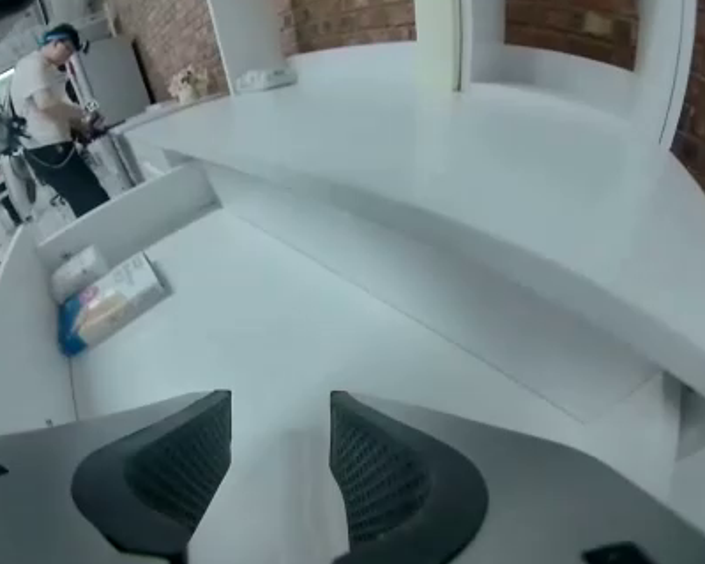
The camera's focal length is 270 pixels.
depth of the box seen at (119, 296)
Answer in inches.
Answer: 8.5
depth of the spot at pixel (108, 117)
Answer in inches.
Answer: 56.4
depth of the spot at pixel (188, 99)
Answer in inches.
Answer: 41.0
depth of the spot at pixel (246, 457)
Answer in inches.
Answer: 5.5
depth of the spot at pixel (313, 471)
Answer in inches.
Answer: 5.4
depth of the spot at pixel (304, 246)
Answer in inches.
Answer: 10.4
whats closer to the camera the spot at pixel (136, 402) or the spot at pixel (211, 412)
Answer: spot at pixel (211, 412)
